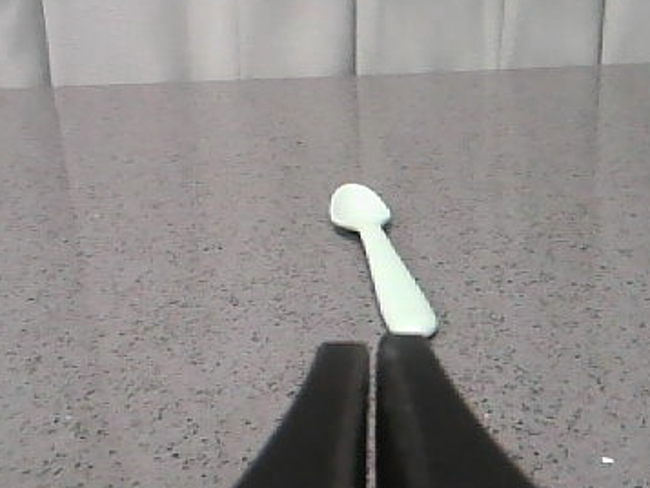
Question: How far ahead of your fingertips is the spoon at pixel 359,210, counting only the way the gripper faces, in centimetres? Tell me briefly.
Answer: Something like 35.0 cm.

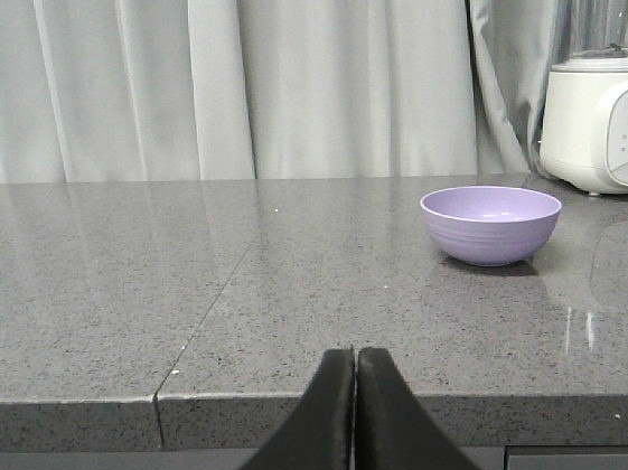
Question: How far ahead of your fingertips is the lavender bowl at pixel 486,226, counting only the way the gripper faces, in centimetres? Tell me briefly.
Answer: Something like 36.6 cm.

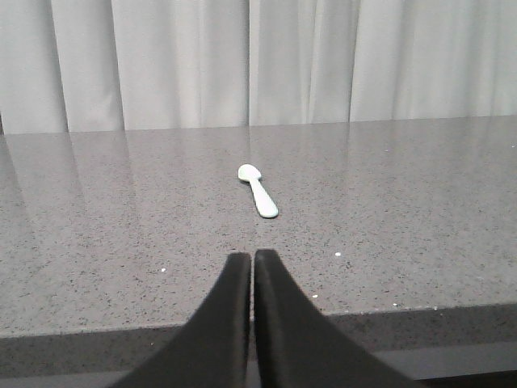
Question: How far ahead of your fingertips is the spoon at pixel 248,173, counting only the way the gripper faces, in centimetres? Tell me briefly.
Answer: Something like 42.9 cm.

